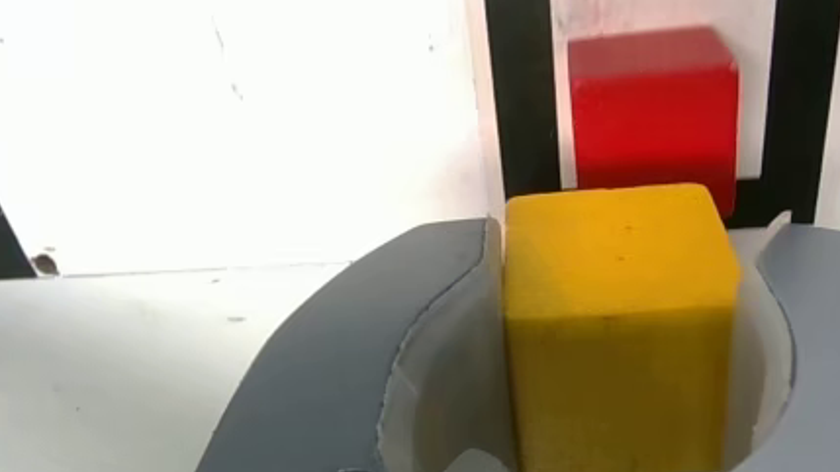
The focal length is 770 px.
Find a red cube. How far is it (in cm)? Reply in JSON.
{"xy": [654, 96], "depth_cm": 18.9}
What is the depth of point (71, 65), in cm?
22.8
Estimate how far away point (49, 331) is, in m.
0.283
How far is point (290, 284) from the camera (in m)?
0.266
